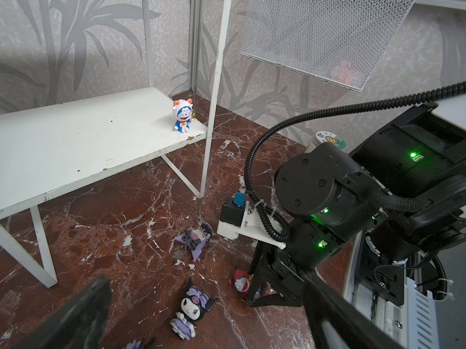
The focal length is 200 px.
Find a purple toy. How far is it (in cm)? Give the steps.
Position in the image: (197, 236)
Endpoints: (188, 246), (210, 227)
Apparent size = √((210 - 188)² + (246 - 227)²) = 29 px
Actual size ≈ 5.3 cm
Depth = focal length × actual size / apparent size = 200 × 5.3 / 29 = 36.6 cm
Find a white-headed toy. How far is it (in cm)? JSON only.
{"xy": [183, 104], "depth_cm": 29.6}
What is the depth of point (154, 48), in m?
0.684
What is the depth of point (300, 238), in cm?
23.7
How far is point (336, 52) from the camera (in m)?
0.537
